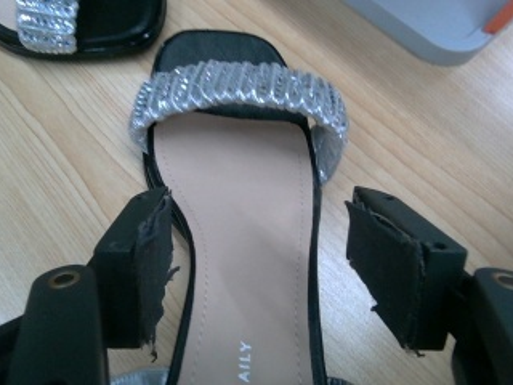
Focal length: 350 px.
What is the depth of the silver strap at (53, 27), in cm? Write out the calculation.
Real size ≈ 3.0 cm
Endpoints: (18, 27), (76, 27)
Size in the image = 76 - 18 = 58 px
Depth = focal length × real size / size in the image = 350 × 3.0 / 58 = 18.1 cm
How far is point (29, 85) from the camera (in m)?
0.203
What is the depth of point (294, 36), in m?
0.217
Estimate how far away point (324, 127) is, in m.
0.157
